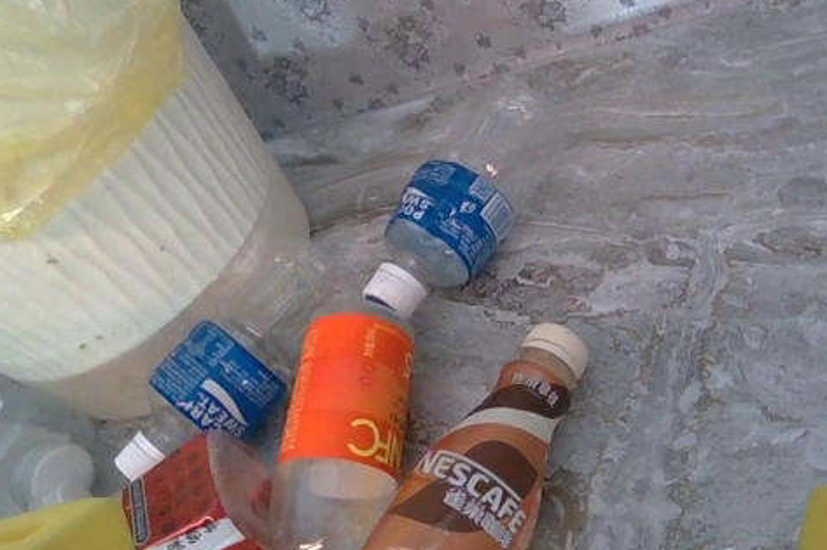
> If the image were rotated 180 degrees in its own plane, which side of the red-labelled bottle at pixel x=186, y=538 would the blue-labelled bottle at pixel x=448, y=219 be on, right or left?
left
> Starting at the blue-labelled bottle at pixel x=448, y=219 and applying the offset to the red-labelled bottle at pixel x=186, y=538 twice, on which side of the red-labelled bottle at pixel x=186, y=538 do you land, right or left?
left
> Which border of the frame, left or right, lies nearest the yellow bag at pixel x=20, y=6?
left
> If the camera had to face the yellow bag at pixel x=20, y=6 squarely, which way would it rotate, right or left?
left
